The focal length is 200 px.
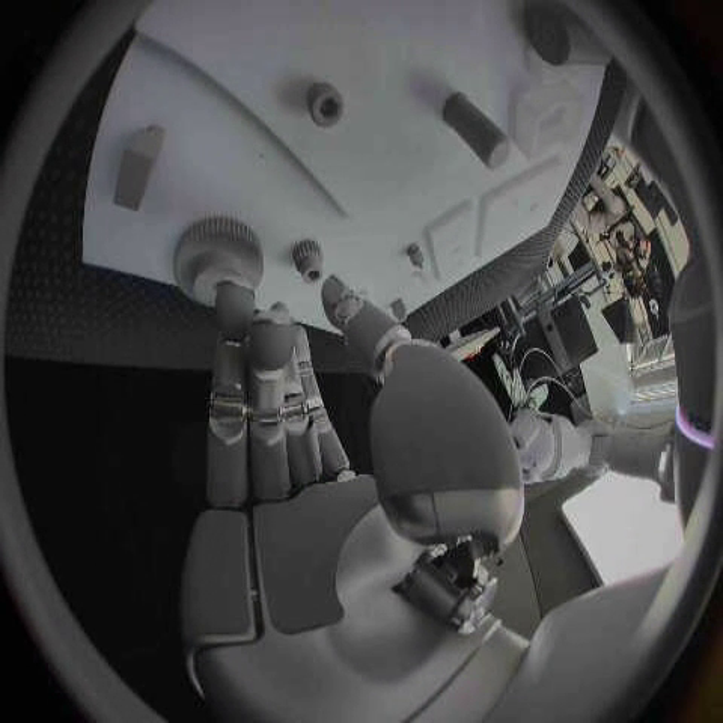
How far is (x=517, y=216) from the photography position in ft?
0.590

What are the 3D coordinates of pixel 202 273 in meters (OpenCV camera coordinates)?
(-0.089, -0.041, 0.094)

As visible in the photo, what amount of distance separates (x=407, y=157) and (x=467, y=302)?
1.359ft

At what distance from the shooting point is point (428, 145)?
8.8 cm

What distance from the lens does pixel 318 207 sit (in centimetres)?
11.5

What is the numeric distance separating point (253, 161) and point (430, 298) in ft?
1.015

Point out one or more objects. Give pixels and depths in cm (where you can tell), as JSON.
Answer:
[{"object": "slanted bar", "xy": [476, 127]}, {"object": "small gear", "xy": [309, 261], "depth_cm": 13.1}, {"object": "peg", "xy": [324, 103]}, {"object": "large grey gear", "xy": [217, 253], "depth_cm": 9.3}]

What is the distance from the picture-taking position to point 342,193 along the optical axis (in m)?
0.101

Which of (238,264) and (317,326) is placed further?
(317,326)

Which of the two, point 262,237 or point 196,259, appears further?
point 262,237

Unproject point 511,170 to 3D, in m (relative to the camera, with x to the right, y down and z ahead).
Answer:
(0.142, -0.139, 0.121)

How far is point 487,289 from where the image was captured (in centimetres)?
41.1

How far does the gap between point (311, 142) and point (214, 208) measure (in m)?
0.061

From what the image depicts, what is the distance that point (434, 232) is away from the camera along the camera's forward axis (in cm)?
16.6

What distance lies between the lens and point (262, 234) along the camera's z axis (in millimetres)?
114

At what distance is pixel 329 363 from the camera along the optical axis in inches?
16.34

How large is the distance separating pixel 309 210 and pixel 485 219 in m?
0.177

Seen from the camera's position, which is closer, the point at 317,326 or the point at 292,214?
the point at 292,214
